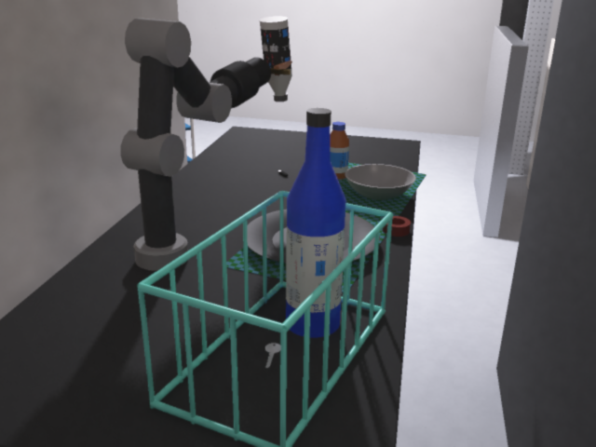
How far is the spot at (147, 251) from me, looking through this camera? -> ~97.6 cm
Of the bottle @ (315, 229) and the spot at (156, 200), which is a longer way from the camera? -> The spot at (156, 200)
What's the range from the camera to the spot at (164, 253)? -> ~97.5 cm
